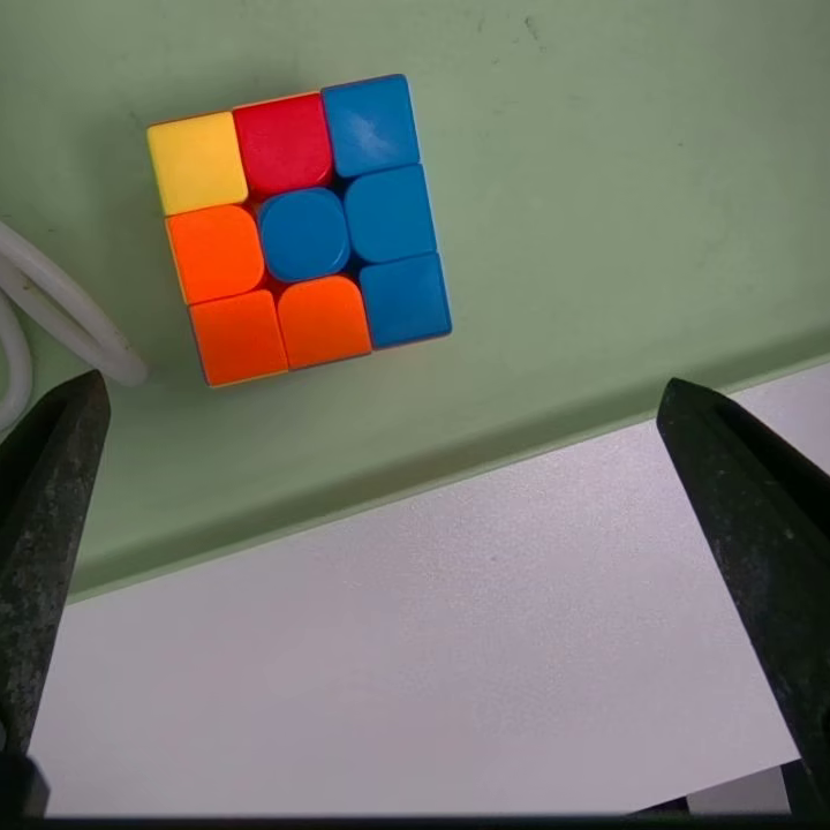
Prompt: Report the depth value at the coloured puzzle cube.
Response: 15.4cm

Prompt: For the coloured puzzle cube, is its width over 3cm? Write 1 for yes and 0 for no.
Response: 1

